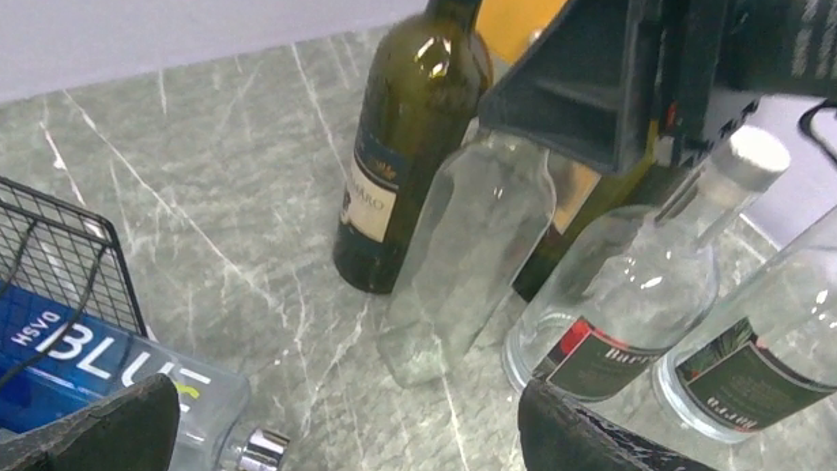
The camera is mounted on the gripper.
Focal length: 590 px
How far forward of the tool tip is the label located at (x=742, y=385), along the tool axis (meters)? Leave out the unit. 0.144
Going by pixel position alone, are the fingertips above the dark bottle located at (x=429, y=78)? Nope
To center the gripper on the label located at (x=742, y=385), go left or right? right
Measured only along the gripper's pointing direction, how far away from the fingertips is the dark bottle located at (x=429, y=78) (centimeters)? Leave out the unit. 23.3
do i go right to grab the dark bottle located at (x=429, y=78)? Yep
